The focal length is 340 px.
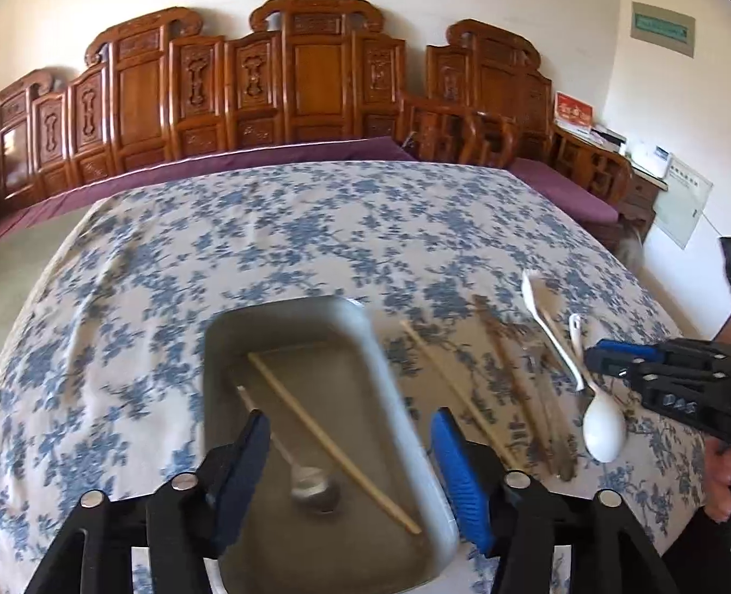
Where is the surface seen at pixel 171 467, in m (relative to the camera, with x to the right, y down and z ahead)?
(-0.139, 0.118, 0.187)

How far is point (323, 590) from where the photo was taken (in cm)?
13.9

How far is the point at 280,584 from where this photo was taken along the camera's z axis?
139mm

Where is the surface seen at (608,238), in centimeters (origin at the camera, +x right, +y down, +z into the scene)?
(98.1, -26.4, 108.6)

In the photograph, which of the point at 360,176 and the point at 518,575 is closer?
the point at 518,575

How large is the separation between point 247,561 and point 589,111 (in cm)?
213.0

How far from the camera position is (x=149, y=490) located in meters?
0.17

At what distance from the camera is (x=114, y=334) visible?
274 millimetres

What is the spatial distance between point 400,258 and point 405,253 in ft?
0.05

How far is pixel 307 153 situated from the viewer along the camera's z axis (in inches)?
41.40

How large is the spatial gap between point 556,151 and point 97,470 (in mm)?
1882

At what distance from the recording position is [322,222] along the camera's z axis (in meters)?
0.46

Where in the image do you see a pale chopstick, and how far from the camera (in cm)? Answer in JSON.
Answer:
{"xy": [331, 443], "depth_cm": 21.7}

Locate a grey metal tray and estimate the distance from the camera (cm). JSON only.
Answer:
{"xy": [392, 393], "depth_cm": 20.6}

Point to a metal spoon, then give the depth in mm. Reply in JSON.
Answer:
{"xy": [317, 489], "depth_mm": 177}

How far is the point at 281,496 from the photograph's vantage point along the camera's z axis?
18.4 cm

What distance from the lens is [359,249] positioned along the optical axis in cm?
40.6

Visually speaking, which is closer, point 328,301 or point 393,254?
point 328,301

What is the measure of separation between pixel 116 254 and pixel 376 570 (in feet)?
1.57

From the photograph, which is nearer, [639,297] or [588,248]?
[639,297]
